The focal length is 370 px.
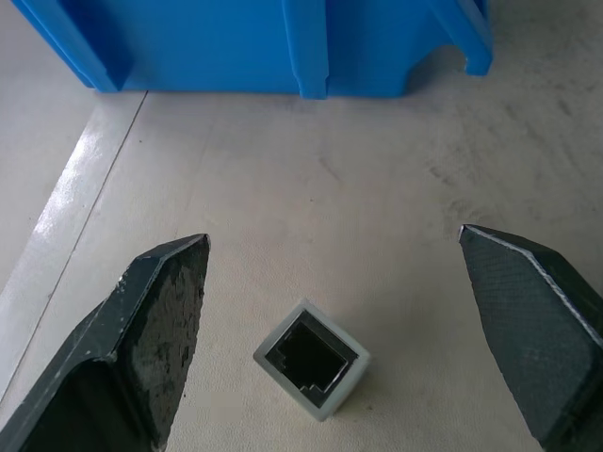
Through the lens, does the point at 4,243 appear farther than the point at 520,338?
Yes

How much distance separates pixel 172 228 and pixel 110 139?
0.192 feet

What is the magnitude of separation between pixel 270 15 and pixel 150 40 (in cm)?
5.0

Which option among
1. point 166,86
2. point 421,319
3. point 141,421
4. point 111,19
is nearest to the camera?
point 141,421

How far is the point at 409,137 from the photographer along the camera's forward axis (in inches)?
5.63

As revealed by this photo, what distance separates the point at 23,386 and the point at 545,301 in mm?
149

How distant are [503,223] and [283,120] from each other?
92mm

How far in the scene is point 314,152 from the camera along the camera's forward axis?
0.15m

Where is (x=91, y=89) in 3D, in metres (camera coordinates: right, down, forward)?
(-0.102, -0.067, 0.178)

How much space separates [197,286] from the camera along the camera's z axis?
0.09 metres

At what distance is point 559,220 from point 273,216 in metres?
0.10

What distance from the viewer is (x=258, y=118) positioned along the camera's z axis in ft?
0.52

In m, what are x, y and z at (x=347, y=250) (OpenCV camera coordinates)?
(0.015, 0.008, 0.129)

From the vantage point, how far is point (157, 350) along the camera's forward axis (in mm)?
67

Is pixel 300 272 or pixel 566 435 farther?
pixel 300 272

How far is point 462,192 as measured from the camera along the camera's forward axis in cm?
13.1

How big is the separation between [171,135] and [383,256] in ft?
0.34

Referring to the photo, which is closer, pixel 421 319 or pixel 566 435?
pixel 566 435

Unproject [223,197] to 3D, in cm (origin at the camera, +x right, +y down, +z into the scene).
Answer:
(-3.0, -1.2, 14.4)

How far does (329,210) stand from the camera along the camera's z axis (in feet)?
0.45

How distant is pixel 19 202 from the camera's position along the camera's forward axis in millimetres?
153

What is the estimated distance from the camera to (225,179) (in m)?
0.15

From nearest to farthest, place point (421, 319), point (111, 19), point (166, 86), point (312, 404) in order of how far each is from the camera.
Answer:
point (312, 404) → point (421, 319) → point (111, 19) → point (166, 86)
